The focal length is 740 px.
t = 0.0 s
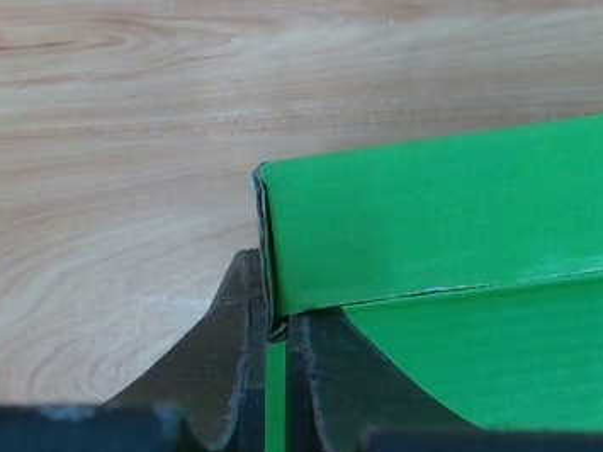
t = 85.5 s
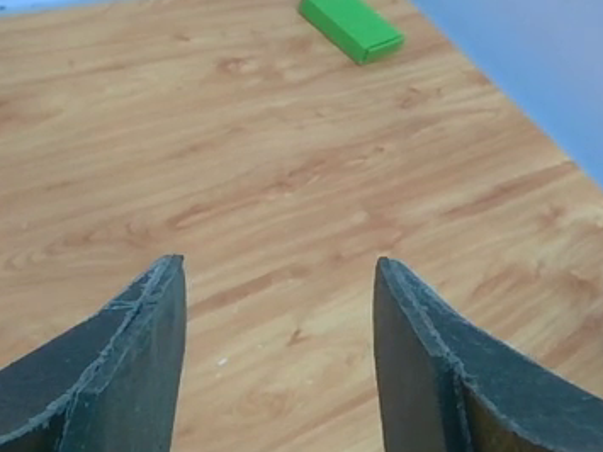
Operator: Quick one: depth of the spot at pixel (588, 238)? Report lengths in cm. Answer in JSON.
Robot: {"answer_cm": 88.8}
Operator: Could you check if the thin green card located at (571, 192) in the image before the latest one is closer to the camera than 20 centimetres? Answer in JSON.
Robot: {"answer": true}
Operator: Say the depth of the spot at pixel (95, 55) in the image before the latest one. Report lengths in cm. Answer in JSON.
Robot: {"answer_cm": 19.2}
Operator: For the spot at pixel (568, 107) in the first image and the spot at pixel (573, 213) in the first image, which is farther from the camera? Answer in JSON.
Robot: {"answer": "spot at pixel (568, 107) in the first image"}
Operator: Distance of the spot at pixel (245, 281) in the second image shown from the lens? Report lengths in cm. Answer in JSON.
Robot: {"answer_cm": 70.0}
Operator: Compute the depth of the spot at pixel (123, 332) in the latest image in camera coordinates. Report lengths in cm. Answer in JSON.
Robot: {"answer_cm": 9.9}
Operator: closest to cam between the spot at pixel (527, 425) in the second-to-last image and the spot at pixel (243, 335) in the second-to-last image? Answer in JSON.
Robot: {"answer": "spot at pixel (243, 335) in the second-to-last image"}
